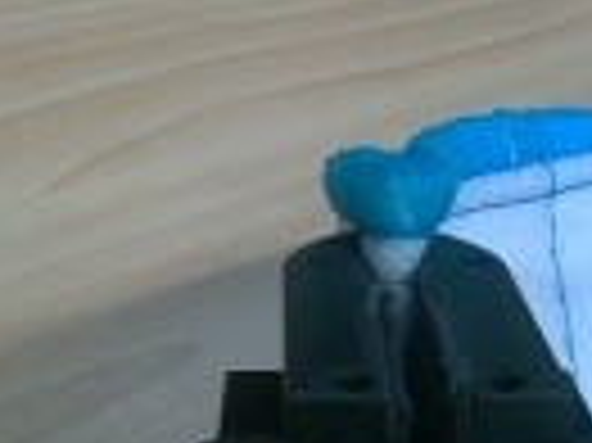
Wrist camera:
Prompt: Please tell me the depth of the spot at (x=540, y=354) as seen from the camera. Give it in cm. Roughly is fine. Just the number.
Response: 8

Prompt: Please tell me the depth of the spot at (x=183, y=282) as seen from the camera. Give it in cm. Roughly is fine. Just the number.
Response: 20

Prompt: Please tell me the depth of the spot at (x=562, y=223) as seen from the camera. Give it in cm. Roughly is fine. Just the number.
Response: 11

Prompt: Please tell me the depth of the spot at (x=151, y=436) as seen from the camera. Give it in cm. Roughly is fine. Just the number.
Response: 18

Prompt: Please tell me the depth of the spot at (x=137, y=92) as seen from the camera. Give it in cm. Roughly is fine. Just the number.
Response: 23

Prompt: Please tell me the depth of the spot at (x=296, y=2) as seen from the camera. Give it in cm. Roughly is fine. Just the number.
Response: 27

